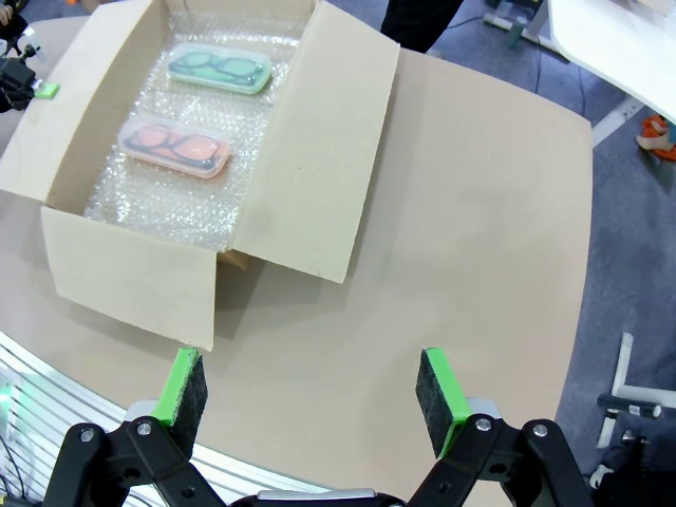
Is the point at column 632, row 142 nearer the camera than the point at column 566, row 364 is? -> no
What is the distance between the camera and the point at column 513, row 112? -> 0.496 m
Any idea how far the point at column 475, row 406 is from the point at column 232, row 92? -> 0.491 m
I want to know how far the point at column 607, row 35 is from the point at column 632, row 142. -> 1.327 m
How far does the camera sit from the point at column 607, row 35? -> 0.564 m
